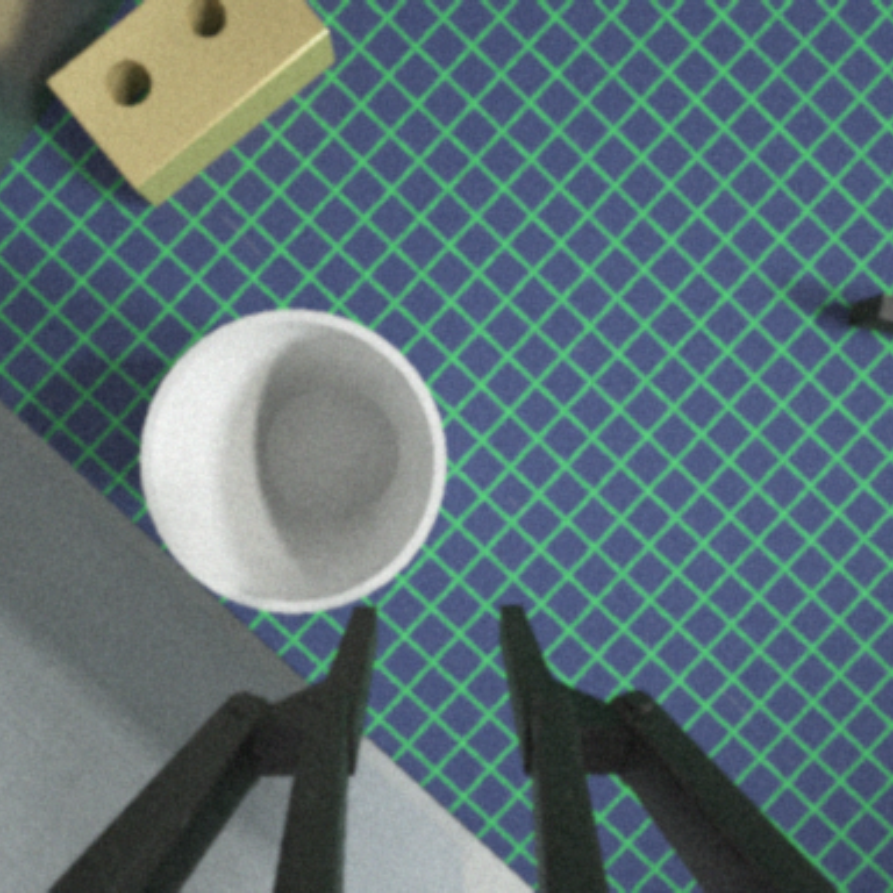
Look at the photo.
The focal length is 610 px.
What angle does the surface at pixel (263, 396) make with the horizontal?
80°.
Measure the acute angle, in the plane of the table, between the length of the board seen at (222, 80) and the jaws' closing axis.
39°.
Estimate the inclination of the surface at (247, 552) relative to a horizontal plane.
80°.
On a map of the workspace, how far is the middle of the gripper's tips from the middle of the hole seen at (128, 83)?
21.2 centimetres.
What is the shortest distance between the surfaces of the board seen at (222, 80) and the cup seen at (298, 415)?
9.0 centimetres.
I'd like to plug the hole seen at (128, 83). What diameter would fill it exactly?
1.8 centimetres.
